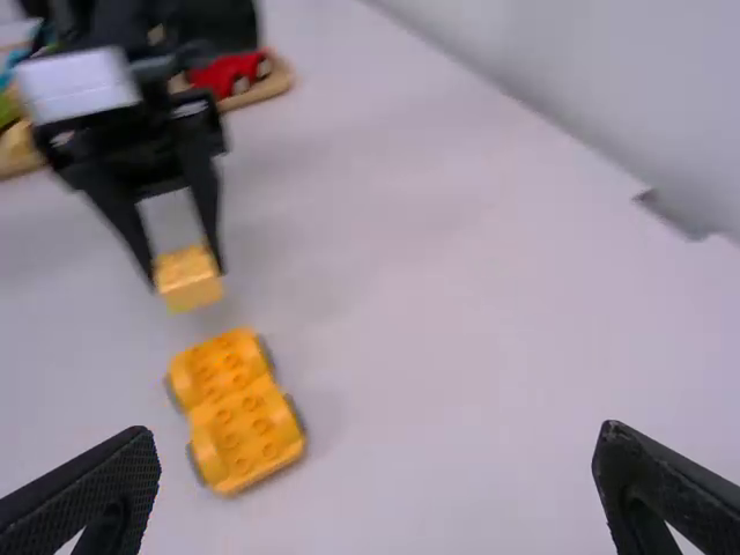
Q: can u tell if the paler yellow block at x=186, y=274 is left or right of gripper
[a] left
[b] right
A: a
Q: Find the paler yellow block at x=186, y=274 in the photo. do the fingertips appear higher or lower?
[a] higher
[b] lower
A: b
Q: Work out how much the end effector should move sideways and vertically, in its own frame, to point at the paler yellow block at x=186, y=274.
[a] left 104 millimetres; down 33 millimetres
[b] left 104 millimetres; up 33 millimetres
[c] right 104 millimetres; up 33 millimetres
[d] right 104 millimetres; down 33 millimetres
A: a
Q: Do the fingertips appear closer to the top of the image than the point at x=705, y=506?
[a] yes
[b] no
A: a
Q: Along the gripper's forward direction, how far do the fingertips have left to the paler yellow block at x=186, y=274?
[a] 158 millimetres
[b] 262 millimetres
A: a
